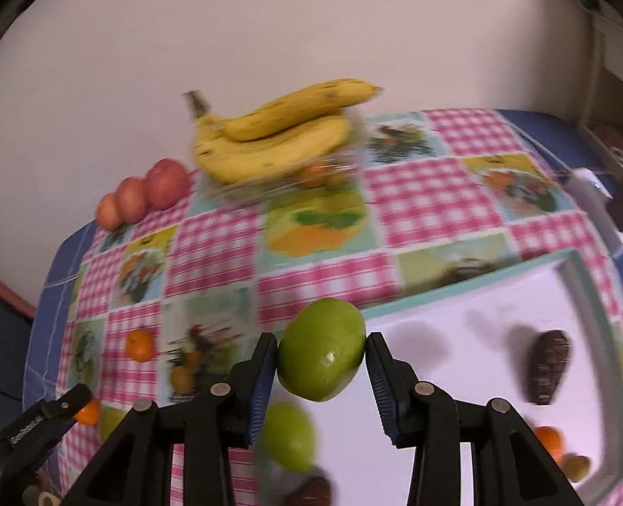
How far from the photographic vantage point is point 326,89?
0.236 metres

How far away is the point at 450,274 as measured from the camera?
0.633 feet

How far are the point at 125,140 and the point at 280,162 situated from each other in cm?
33.4

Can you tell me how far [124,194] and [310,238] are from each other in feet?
1.062

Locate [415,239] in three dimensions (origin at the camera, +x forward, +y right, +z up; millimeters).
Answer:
(217, 90, 12)

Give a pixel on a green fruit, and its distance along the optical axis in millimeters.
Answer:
(321, 349), 101 millimeters

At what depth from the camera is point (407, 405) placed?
0.214ft

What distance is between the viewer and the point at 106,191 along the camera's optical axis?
422 millimetres

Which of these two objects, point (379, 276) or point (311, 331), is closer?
point (311, 331)

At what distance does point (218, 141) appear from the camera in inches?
10.24

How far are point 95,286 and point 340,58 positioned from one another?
50.2 cm

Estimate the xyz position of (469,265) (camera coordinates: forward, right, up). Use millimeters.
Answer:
(192, 132, -9)

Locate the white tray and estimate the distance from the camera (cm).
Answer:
[471, 321], 17.0 cm

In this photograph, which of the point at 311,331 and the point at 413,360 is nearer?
the point at 311,331

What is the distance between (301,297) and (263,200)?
0.126 metres

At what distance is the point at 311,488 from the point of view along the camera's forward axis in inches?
4.60

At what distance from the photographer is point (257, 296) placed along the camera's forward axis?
232 millimetres

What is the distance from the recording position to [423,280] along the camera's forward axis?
0.197m

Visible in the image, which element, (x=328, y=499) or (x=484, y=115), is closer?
(x=328, y=499)
